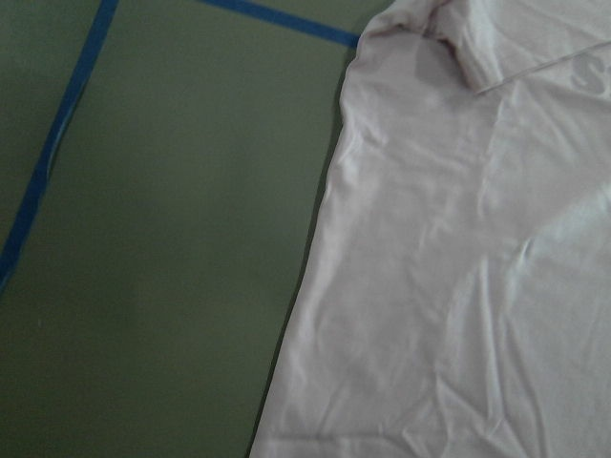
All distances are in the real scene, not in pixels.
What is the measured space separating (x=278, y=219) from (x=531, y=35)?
0.213 meters

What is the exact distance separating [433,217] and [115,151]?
0.630 feet

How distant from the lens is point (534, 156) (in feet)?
0.933

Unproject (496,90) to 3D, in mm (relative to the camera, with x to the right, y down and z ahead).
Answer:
(124, -92, 288)

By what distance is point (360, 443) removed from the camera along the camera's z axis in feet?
0.811

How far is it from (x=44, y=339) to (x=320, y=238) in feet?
0.524

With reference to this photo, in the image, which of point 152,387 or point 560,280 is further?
point 560,280

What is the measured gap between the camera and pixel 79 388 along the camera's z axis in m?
0.235

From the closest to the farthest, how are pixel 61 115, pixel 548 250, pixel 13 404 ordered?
pixel 13 404
pixel 61 115
pixel 548 250

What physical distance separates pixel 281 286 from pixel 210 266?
0.137 ft

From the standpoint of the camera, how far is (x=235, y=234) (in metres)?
0.257

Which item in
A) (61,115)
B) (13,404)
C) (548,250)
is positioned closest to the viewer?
(13,404)

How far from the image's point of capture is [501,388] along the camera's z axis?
0.852ft

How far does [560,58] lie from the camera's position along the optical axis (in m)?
0.298

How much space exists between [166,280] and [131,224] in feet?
0.123

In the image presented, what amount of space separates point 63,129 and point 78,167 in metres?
0.025

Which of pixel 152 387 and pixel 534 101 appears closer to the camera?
pixel 152 387

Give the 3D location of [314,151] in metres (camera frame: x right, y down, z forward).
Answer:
(0.005, -0.049, 0.270)

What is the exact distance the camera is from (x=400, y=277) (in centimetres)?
26.4

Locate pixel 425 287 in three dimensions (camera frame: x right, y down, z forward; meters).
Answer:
(0.071, 0.033, 0.265)

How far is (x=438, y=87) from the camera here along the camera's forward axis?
28.4cm

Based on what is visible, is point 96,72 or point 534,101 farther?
point 534,101

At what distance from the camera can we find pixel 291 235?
0.855 ft
